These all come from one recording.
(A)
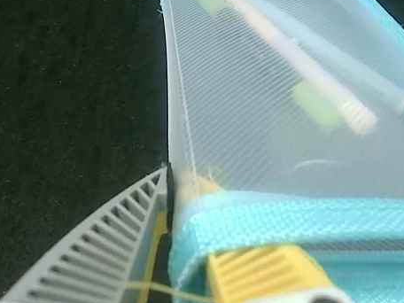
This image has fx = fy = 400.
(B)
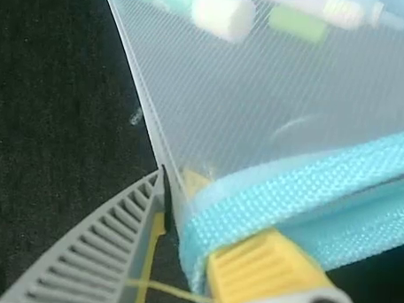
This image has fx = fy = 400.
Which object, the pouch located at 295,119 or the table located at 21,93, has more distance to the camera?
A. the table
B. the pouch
A. the table
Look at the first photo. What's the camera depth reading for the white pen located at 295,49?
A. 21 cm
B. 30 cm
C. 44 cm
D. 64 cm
A. 21 cm
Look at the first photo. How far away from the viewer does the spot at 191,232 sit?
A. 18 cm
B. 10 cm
B. 10 cm
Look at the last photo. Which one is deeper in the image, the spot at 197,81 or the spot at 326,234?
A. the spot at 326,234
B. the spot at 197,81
B. the spot at 197,81
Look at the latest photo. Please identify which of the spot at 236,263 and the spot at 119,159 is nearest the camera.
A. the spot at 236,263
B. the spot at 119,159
A. the spot at 236,263
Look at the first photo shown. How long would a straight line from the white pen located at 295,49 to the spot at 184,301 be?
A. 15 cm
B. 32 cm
A. 15 cm
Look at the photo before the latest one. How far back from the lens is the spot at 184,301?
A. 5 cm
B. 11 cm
B. 11 cm
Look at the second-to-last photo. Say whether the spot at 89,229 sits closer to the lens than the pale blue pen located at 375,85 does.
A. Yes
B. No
A. Yes
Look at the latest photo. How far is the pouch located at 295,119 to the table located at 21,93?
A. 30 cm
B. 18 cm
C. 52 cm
B. 18 cm
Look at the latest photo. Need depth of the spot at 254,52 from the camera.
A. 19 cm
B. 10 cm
A. 19 cm
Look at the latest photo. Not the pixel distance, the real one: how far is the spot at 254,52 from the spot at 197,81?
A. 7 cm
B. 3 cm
B. 3 cm
